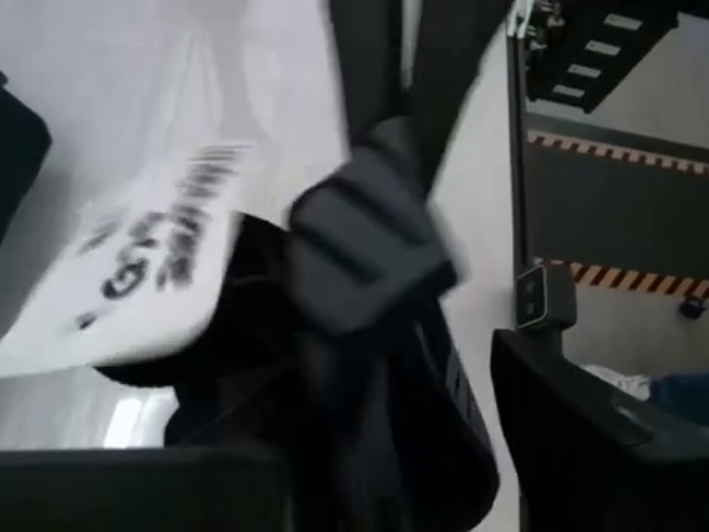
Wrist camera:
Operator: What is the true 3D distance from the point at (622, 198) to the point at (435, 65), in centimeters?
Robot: approx. 162.9 cm
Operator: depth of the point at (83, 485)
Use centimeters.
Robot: approx. 3.6 cm
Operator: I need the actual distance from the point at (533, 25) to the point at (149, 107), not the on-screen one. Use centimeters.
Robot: approx. 44.0 cm
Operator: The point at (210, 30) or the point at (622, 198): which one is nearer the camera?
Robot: the point at (210, 30)
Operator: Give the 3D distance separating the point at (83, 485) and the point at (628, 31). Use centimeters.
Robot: approx. 75.1 cm
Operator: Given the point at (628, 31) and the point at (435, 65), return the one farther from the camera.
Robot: the point at (628, 31)
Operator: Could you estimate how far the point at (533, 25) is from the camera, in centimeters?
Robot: approx. 55.9 cm
